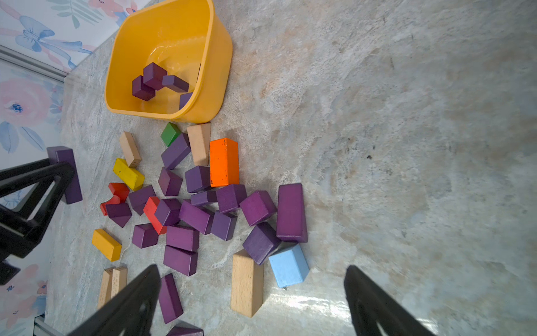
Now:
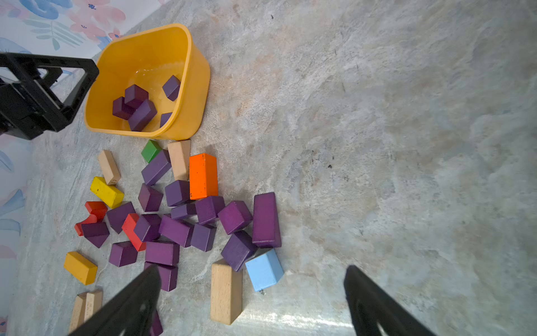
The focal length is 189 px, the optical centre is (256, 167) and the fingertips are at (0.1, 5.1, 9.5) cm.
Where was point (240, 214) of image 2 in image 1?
[264, 205]
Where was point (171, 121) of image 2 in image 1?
[191, 103]
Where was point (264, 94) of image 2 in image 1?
[293, 72]
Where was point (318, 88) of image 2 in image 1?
[360, 64]
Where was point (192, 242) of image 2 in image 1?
[212, 230]
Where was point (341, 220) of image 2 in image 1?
[379, 219]
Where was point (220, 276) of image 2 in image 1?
[241, 268]
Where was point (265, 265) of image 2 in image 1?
[290, 261]
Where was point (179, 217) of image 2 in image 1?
[199, 204]
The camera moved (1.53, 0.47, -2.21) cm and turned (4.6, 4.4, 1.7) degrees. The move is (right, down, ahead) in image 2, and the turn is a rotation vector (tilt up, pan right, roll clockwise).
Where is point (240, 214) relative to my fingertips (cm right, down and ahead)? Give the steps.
Same point in image 1: (264, 205)
Lens distortion: small
Without the rotation = (264, 205) rotated by (-4.6, -4.4, -1.7) degrees = (251, 221)
Parallax in x = 251 − 240 = 11 px
Pixels from centre = 251 − 256 = -5 px
Depth = (focal length × move right − pixels from centre × move ahead) / parallax = (189 × 1.53 − (-5) × (-2.21)) / 11 = (289.17 − 11.05) / 11 = 278.12 / 11 = 25.3 cm
Right of the camera ≈ -2.2 cm
Down from the camera ≈ 5.8 cm
Offset = (right, down, depth) − fingertips = (-2.2, 5.8, 25.3) − (0.1, 5.1, 9.5) = (-2.3, 0.7, 15.8) cm
Between the fingers? no
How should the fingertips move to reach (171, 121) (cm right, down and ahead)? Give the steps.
Same point in image 1: (191, 103)
Lens distortion: small
Without the rotation = (191, 103) rotated by (-4.6, -4.4, -1.7) degrees = (174, 120)
Parallax in x = 174 − 171 = 3 px, too small to triangulate
Depth ≈ 27.4 cm
Right of the camera ≈ -12.2 cm
Down from the camera ≈ -6.2 cm
Offset = (right, down, depth) − fingertips = (-12.2, -6.2, 27.4) − (0.1, 5.1, 9.5) = (-12.3, -11.3, 17.9) cm
Between the fingers? no
